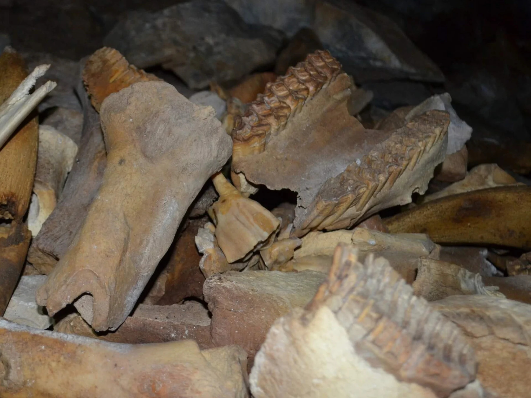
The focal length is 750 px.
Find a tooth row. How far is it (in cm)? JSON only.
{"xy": [395, 324], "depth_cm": 46.4}
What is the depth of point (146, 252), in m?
0.627
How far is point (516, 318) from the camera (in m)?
0.519
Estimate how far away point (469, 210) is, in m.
0.805
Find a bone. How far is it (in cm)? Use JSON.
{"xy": [137, 198], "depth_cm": 63.5}
